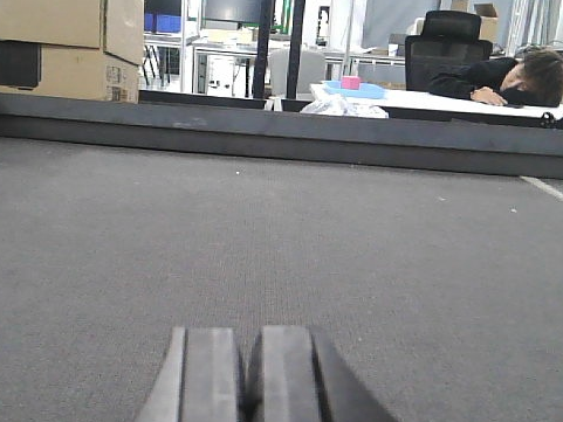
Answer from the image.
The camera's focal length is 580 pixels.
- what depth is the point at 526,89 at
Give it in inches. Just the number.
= 92.7
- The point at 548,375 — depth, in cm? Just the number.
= 42.9
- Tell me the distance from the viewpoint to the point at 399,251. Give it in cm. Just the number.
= 63.2
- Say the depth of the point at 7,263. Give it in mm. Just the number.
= 520
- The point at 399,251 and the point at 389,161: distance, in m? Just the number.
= 0.385
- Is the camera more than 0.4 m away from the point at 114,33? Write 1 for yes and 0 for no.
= 1
